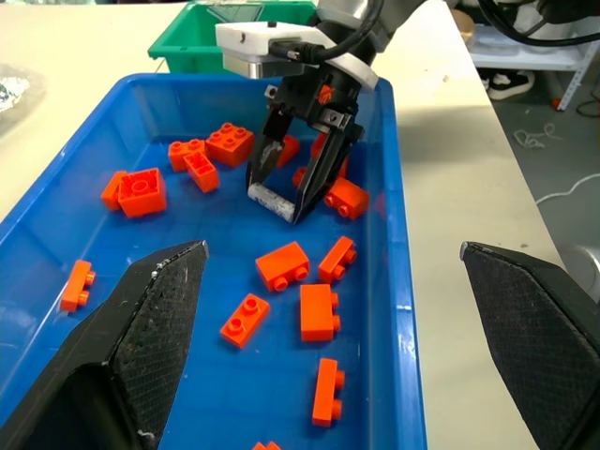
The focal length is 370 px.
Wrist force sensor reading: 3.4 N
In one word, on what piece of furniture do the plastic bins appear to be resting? Table
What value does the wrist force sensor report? The wrist force sensor reports 3.4 N.
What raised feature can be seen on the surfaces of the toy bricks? The bricks have round, raised studs on them.
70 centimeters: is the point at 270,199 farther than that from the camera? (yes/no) No
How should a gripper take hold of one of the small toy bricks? Firmly, by its opposite flat sides.
